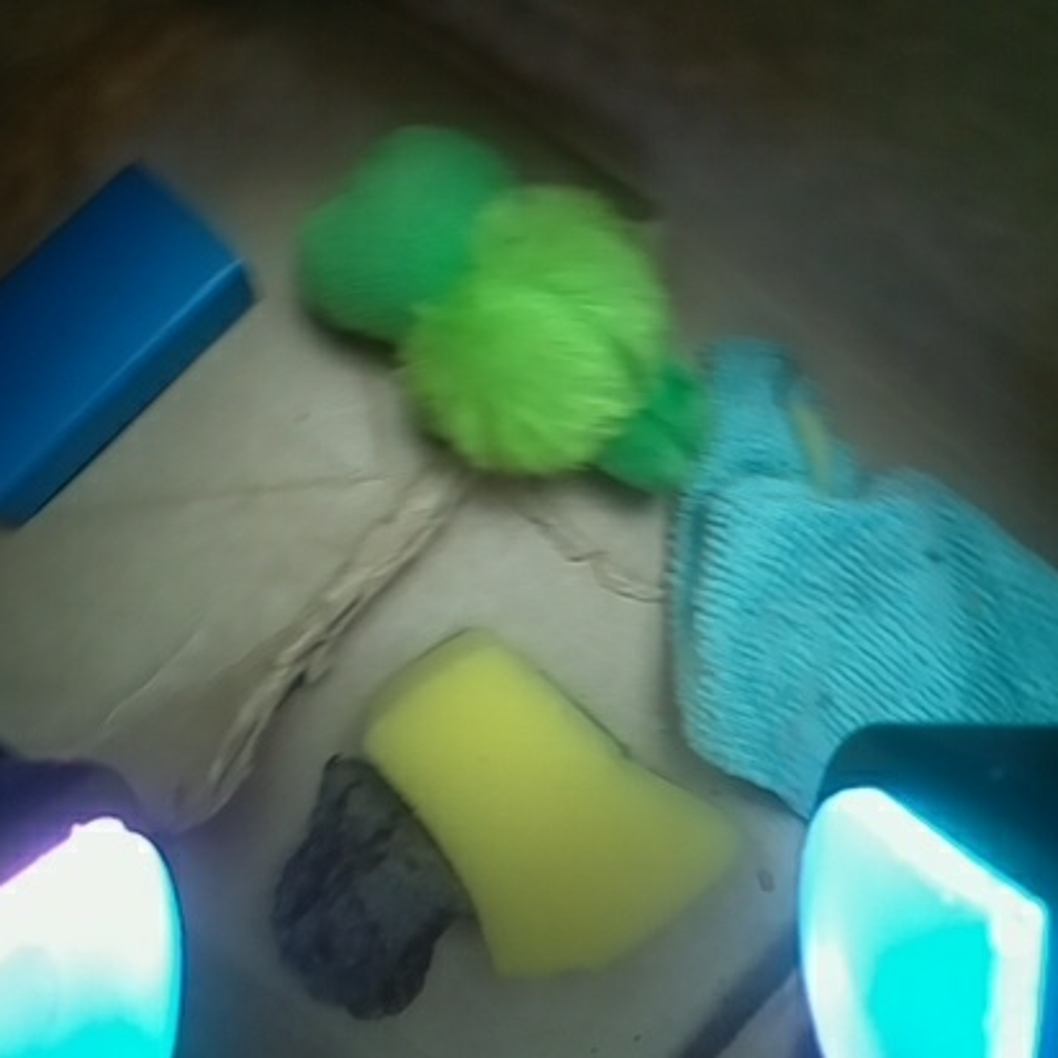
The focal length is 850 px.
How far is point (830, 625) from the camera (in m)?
0.15
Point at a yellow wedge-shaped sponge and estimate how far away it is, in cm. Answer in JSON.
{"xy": [576, 851], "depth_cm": 13.6}
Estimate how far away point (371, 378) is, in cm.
16.8
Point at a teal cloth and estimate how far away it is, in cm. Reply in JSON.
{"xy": [843, 599], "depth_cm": 15.1}
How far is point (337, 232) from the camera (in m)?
0.14
